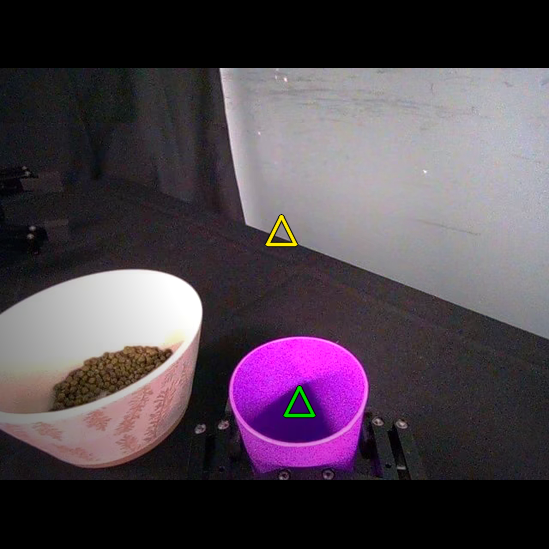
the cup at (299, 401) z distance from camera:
6 in
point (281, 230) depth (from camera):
36 in
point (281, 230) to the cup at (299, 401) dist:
30 in
